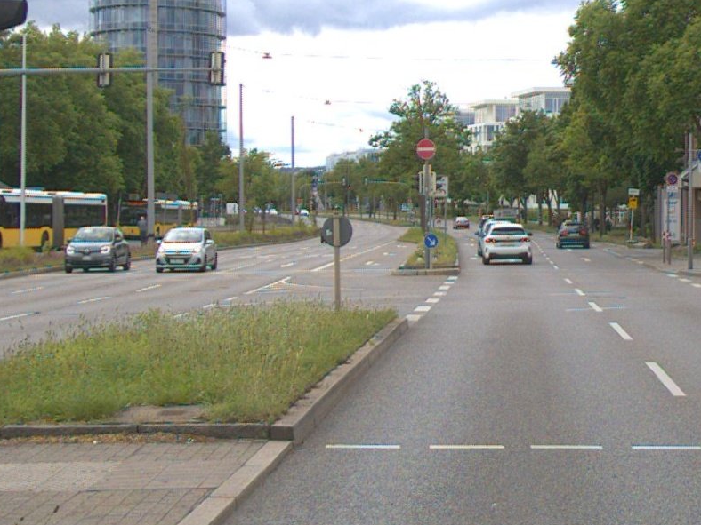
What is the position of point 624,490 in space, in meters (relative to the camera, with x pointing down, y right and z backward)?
(1.27, 1.58, -8.22)

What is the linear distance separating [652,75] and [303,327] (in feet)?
150

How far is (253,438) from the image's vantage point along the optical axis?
32.7 feet

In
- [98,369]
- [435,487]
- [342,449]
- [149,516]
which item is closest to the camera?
[149,516]

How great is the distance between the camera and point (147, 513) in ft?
24.7

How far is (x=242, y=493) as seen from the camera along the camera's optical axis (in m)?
7.96

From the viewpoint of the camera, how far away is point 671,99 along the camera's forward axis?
5689cm

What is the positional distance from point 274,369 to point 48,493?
3222mm

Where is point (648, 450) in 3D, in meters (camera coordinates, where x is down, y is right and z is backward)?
(1.22, 2.01, -9.61)

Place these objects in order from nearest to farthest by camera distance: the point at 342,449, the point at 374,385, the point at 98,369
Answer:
the point at 342,449
the point at 98,369
the point at 374,385

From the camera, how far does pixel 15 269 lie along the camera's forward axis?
48.5 m

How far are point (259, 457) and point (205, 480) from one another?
0.82 m

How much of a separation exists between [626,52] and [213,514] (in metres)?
60.6

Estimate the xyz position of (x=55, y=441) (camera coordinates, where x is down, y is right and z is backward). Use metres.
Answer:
(1.13, -1.93, -9.96)

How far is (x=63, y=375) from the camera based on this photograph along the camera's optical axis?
1132 cm

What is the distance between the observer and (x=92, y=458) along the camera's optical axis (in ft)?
30.7

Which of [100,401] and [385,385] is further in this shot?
[385,385]

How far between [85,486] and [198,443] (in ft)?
5.03

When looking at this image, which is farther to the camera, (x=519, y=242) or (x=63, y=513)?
(x=519, y=242)

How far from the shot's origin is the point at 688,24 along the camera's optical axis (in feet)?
194

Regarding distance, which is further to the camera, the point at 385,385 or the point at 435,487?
the point at 385,385

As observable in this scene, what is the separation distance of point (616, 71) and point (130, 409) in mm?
51805

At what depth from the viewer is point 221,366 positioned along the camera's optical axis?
11434mm
